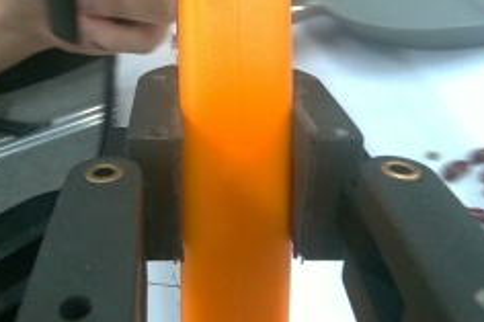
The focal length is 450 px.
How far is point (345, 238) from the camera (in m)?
0.080
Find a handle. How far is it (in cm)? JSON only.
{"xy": [234, 109], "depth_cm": 8.1}
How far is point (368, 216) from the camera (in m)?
0.070
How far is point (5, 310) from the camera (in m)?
0.064
